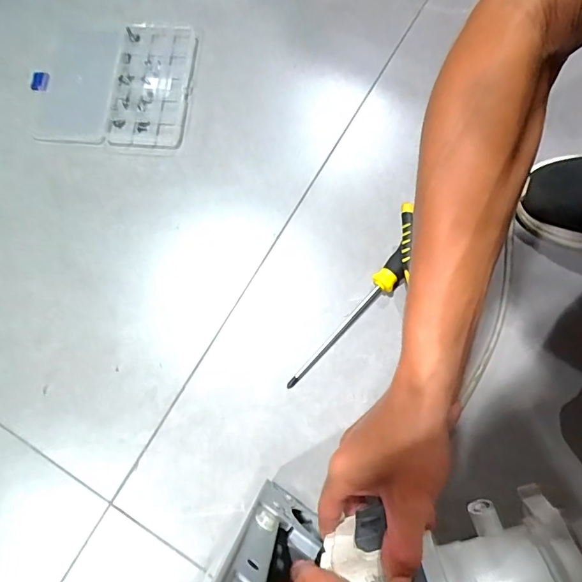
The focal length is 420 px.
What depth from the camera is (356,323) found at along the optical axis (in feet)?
1.557

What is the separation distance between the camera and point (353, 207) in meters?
0.513

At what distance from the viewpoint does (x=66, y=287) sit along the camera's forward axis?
1.615ft

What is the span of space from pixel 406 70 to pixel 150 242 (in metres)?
0.399

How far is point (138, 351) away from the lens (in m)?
0.481

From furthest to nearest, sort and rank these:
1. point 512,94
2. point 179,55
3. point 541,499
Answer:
point 179,55 > point 541,499 > point 512,94

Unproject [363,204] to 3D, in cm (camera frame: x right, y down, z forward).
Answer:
(8.8, -10.5, 51.5)

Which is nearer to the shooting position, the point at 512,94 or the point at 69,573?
the point at 512,94

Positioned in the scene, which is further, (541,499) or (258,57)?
(258,57)

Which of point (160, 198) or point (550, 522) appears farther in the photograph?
point (160, 198)

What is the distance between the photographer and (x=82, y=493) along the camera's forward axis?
441 mm

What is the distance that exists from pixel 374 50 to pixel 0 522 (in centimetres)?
74.7

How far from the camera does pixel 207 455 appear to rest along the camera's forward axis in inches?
17.41

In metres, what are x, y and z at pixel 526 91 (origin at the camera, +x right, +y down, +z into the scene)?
(0.125, -0.106, 0.224)

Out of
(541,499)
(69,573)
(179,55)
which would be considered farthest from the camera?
(179,55)

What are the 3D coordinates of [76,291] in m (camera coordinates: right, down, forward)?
(-0.250, 0.001, 0.492)

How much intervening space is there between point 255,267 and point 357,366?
0.535 ft

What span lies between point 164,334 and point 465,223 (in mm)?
359

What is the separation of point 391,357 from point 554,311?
0.186 m

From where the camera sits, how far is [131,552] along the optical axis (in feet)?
1.401

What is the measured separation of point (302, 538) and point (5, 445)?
342mm

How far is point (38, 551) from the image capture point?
1.418 feet

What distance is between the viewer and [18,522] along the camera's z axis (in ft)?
1.447
